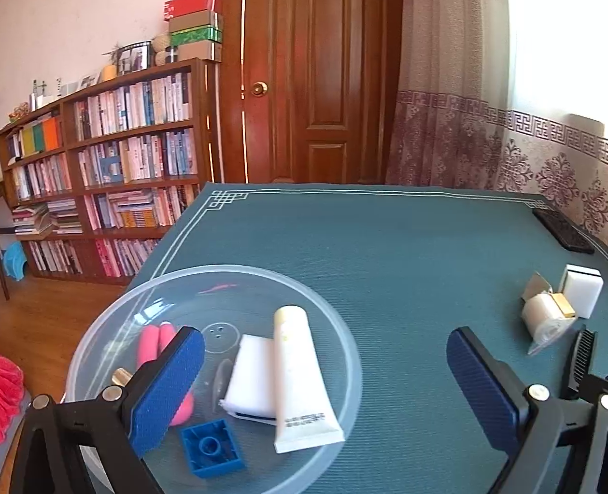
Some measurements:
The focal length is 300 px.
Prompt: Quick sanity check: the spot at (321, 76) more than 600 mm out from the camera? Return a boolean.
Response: True

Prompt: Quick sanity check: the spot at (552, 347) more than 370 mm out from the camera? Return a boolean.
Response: False

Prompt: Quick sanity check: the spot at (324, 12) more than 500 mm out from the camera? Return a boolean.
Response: True

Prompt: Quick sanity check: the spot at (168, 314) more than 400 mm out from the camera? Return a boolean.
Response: False

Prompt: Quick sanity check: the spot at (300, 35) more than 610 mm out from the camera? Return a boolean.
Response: True

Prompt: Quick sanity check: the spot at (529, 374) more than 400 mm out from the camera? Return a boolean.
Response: False

